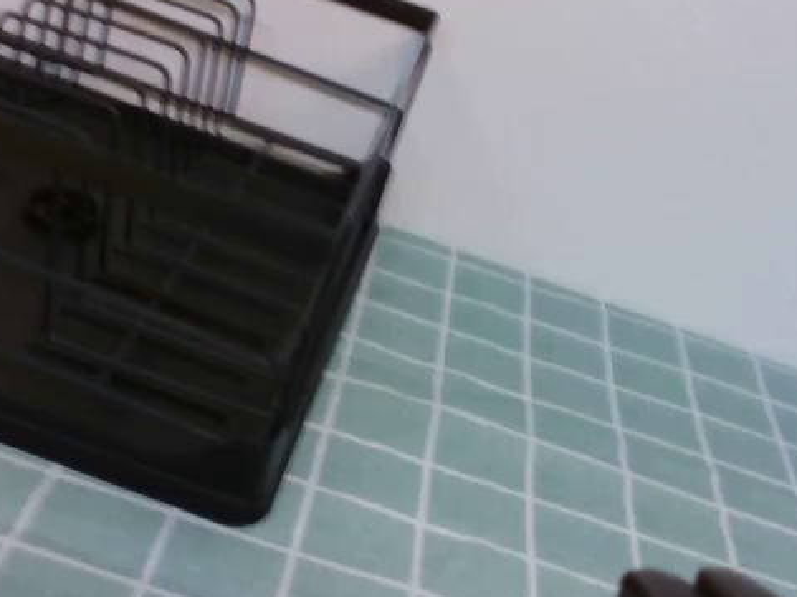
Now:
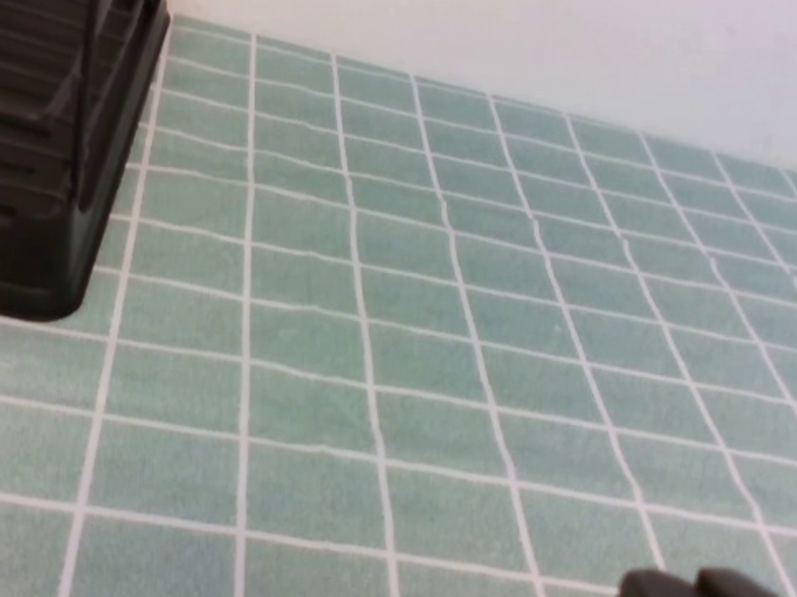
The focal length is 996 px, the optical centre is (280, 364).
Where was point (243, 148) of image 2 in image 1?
[434, 365]
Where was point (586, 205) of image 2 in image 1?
[768, 459]
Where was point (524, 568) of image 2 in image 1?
out of view
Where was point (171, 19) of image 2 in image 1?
[380, 229]
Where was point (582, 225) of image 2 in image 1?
[765, 481]
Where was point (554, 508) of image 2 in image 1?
out of view
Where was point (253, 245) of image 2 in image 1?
[433, 467]
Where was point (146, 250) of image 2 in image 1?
[334, 462]
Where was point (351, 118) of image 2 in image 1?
[538, 342]
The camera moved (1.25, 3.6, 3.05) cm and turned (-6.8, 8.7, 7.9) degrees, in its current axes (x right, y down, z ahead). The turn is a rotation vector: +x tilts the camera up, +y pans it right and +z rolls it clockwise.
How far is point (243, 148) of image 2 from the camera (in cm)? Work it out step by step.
In image 1: (434, 365)
Lens distortion: small
With the camera's turn undone = (434, 365) rotated by (6.8, -8.7, -7.9) degrees = (273, 236)
Disparity in y = 236 - 148 = 88 px
Pixels from centre = 236 - 364 = -128 px
Depth = (focal length × move down - pixels from centre × move ahead) / disparity = (996 × 3.6 - (-128) × 3.05) / 88 = (3585.6 - (-390.4)) / 88 = 3976 / 88 = 45.2 cm
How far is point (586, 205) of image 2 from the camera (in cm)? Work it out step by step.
In image 1: (768, 459)
Lens distortion: small
With the camera's turn undone = (768, 459) rotated by (6.8, -8.7, -7.9) degrees = (592, 285)
Disparity in y = 285 - 205 = 80 px
Pixels from centre = 285 - 364 = -79 px
Depth = (focal length × move down - pixels from centre × move ahead) / disparity = (996 × 3.6 - (-79) × 3.05) / 80 = (3585.6 - (-240.95)) / 80 = 3826.55 / 80 = 47.8 cm
